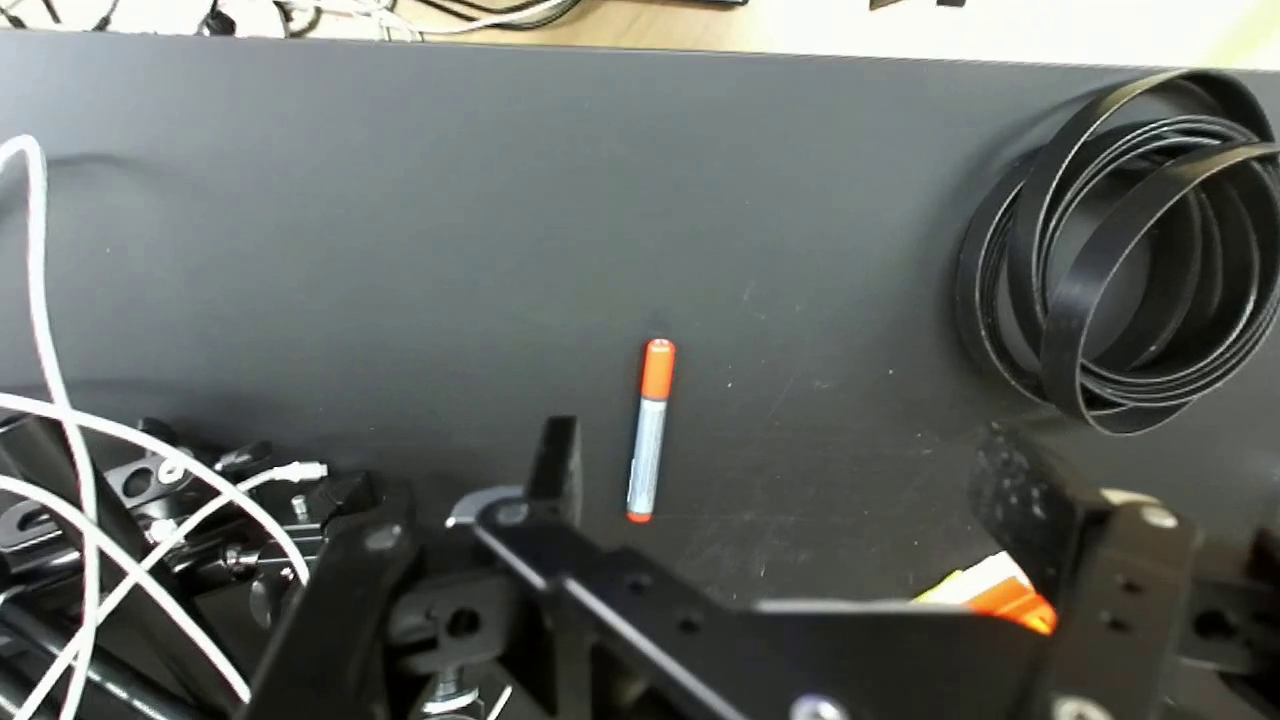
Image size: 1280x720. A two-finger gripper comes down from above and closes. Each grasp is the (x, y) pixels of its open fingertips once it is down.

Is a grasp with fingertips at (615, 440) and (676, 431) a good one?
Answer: Yes

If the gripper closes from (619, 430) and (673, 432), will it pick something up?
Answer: Yes

